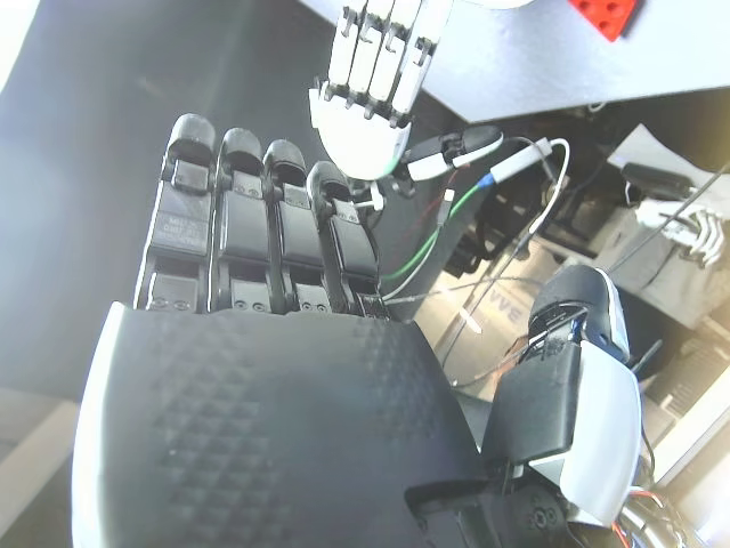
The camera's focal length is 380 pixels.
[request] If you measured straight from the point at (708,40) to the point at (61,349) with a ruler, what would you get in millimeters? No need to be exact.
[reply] 1121 mm
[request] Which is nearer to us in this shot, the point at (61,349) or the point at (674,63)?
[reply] the point at (674,63)
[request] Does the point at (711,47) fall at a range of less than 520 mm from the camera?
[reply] yes
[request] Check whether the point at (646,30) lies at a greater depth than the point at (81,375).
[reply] no
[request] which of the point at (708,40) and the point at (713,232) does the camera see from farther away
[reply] the point at (713,232)
